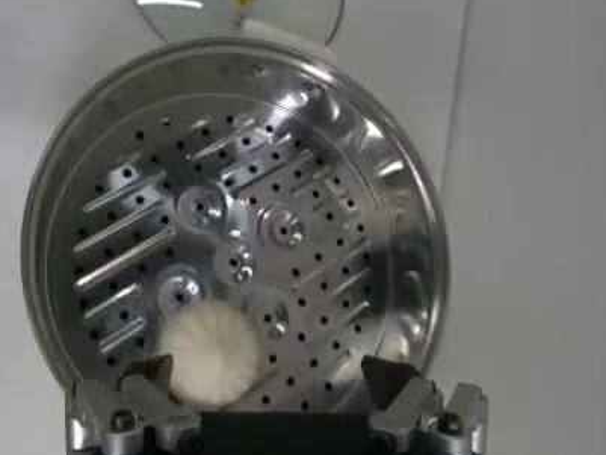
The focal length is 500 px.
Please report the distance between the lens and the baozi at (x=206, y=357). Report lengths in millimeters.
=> 325 millimeters
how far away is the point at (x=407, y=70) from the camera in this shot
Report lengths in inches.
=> 27.3 inches
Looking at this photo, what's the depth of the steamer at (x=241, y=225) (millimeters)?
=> 403 millimeters
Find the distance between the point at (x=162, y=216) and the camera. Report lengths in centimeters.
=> 38.2 centimeters
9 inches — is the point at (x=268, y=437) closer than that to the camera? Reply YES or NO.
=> YES
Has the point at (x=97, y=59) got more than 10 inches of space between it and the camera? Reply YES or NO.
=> YES
